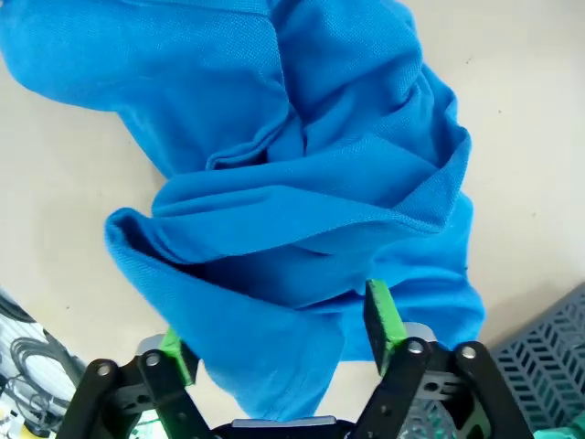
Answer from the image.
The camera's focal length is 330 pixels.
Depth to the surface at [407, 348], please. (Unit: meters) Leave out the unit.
0.096

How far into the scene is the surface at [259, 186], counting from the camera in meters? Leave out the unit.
0.112

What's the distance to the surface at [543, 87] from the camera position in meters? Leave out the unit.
0.150

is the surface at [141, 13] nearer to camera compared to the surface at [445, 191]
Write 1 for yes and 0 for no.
1

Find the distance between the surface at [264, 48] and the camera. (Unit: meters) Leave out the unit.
0.099

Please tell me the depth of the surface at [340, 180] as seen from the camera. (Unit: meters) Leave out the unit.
0.114

